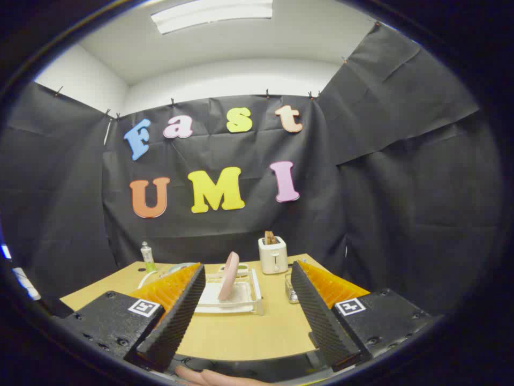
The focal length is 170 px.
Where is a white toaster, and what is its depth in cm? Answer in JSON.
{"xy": [272, 252], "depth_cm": 74.7}
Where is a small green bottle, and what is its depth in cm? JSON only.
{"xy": [145, 250], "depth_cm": 76.2}
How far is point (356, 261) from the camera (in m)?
0.93
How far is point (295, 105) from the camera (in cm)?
115.5
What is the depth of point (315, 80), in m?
1.23
